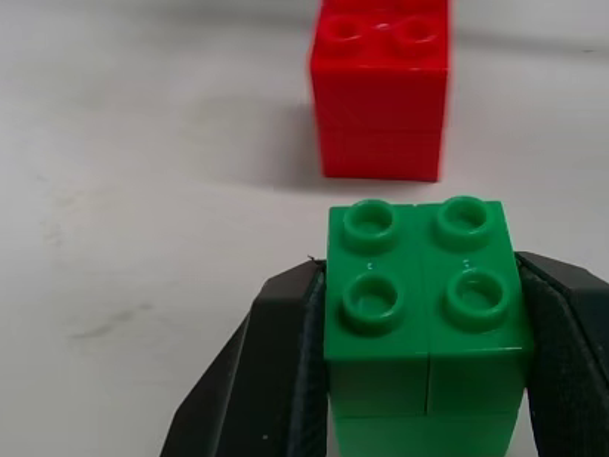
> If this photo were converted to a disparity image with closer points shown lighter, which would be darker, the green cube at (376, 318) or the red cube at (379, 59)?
the red cube
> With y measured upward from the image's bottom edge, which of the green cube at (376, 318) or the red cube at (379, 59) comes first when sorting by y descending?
the red cube
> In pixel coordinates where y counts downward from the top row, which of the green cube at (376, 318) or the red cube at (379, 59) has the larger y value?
the green cube
